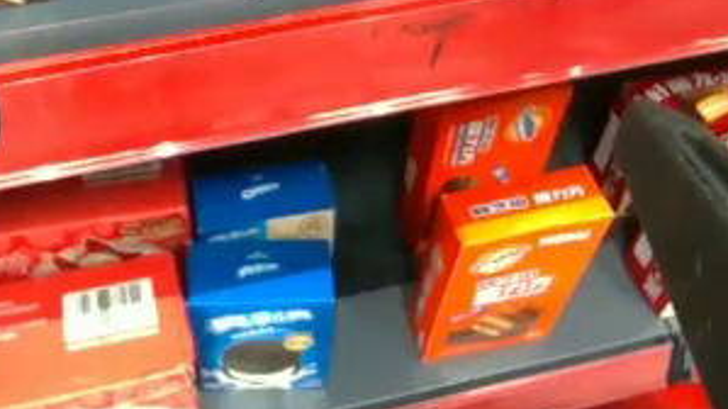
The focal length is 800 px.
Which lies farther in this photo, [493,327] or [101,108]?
[493,327]

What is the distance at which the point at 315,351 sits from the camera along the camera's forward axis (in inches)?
22.24

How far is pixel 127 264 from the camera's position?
495mm

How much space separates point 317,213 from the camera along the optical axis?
1.765 feet

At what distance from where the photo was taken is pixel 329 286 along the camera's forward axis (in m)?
0.516

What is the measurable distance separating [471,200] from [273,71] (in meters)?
0.281

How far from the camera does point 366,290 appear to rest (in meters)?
0.664

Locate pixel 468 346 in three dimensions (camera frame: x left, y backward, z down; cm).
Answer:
(-7.8, -63.5, 10.8)

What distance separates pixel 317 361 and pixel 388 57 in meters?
0.344

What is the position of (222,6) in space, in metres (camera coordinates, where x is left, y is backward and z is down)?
(0.047, -0.257, -0.066)

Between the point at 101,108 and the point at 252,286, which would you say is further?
the point at 252,286

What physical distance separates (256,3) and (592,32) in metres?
0.121

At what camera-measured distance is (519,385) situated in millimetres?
649

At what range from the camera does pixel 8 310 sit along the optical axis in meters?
0.469

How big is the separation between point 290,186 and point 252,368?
0.447 ft

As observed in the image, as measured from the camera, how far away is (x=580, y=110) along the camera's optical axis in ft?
2.451

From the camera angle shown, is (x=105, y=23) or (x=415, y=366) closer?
(x=105, y=23)

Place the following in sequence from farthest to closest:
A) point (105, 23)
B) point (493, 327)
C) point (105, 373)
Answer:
point (493, 327)
point (105, 373)
point (105, 23)

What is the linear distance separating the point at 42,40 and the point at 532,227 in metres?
0.348

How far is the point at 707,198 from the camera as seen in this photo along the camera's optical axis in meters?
0.110

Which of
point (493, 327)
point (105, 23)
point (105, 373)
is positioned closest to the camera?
point (105, 23)

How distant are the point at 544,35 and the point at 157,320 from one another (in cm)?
29.5

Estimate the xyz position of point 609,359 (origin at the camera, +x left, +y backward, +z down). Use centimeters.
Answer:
(-18.9, -66.5, 12.0)
